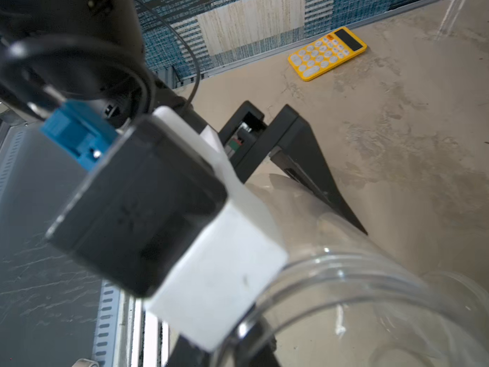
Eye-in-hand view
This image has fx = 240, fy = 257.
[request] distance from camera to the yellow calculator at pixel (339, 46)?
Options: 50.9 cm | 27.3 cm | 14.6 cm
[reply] 50.9 cm
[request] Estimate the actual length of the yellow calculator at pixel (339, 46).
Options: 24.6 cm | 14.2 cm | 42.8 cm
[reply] 14.2 cm
